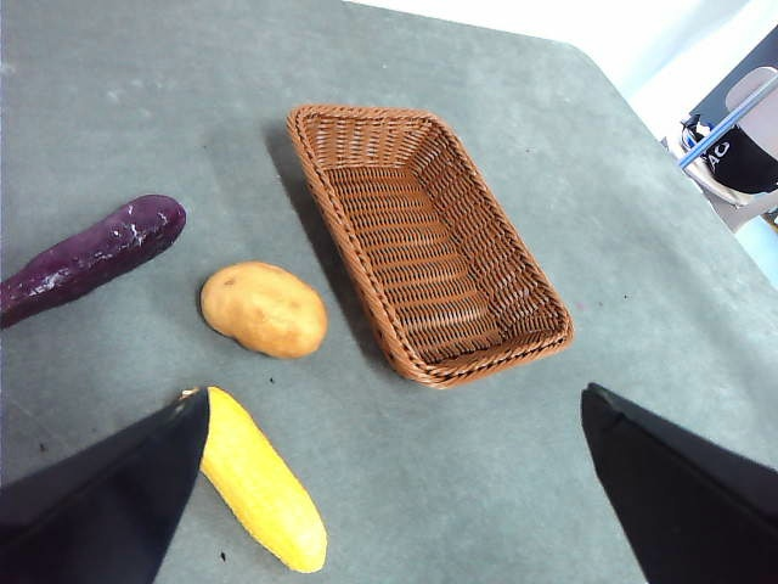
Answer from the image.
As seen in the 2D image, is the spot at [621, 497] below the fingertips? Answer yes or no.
Yes.
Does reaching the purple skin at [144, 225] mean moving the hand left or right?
I'd say left.
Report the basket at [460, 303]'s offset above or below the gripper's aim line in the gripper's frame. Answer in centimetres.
The up/down offset of the basket at [460, 303] from the tool axis, in the gripper frame, is 12.8 centimetres down.
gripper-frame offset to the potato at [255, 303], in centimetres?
In gripper coordinates, the offset from the fingertips to the potato at [255, 303] is 9.9 centimetres left, 7.0 centimetres down and 24.4 centimetres forward.
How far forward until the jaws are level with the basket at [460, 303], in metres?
0.390 metres from the fingertips.
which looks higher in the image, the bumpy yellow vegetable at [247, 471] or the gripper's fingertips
The gripper's fingertips are higher in the image.
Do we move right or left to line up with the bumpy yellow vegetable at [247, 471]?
Easy: left.
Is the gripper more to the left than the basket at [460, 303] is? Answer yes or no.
yes
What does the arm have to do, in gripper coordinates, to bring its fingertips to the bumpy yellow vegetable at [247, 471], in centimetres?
Measured from the fingertips in the end effector's frame, the bumpy yellow vegetable at [247, 471] lies 9.0 centimetres left, 14.5 centimetres down and 15.8 centimetres forward.
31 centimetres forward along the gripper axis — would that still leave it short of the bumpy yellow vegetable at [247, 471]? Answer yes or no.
no
